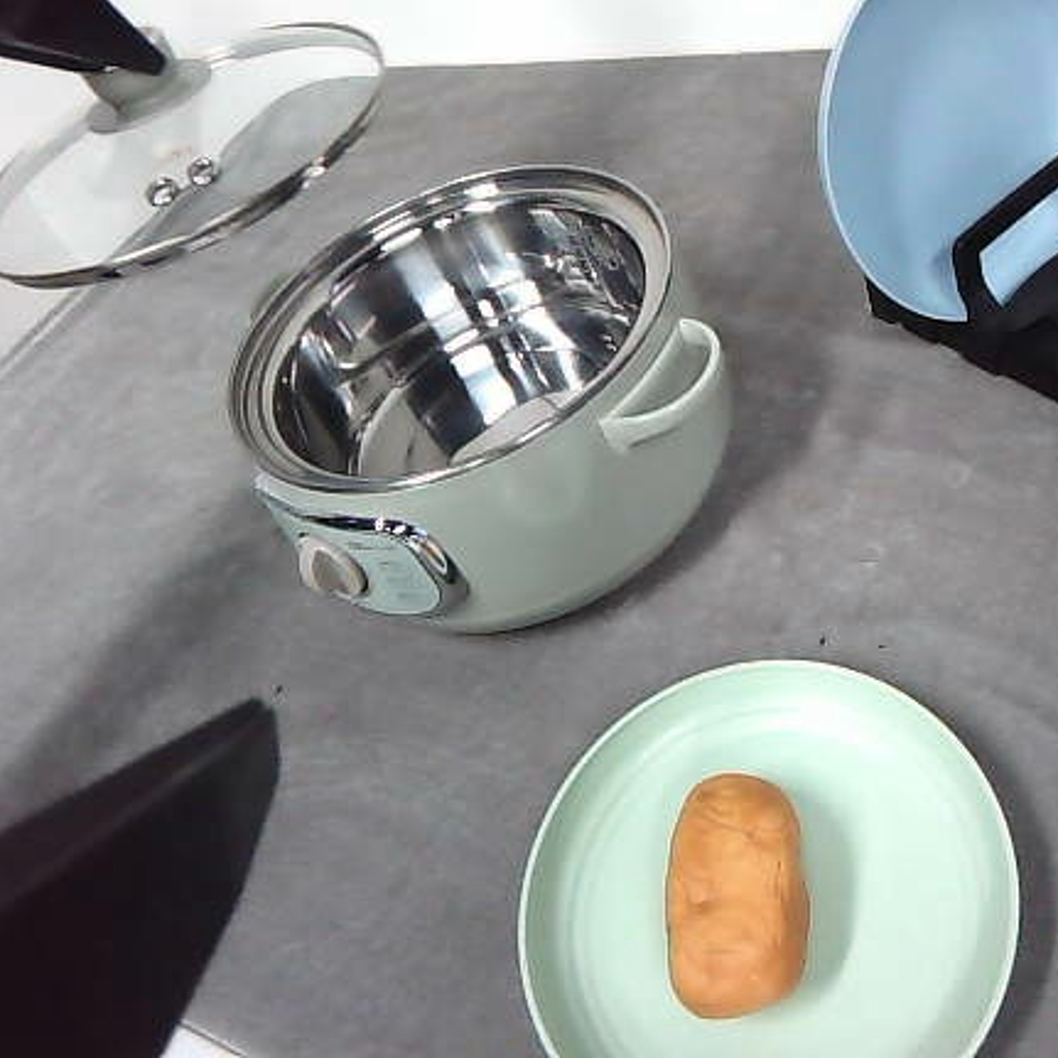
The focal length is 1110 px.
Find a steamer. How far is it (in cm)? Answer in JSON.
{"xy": [479, 396], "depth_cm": 65.5}
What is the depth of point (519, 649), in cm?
58.0
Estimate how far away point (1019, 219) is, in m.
0.602
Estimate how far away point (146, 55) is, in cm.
58.0
